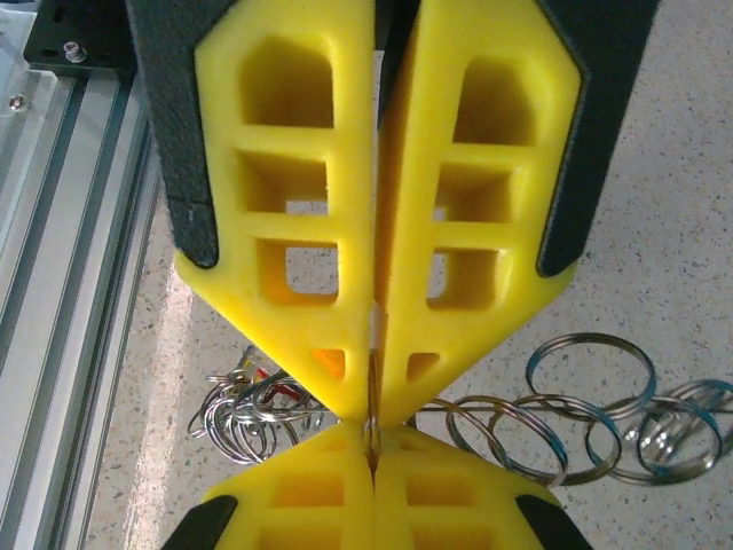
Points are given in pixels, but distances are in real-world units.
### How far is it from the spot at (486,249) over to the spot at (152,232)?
262 millimeters

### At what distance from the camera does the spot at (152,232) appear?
275 millimeters

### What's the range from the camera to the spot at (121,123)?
299 millimeters

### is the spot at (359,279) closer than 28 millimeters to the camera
nope

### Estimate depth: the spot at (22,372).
241 millimeters

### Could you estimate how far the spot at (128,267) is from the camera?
266 millimeters

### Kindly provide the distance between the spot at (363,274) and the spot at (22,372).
265 millimeters

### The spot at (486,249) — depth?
61 millimeters

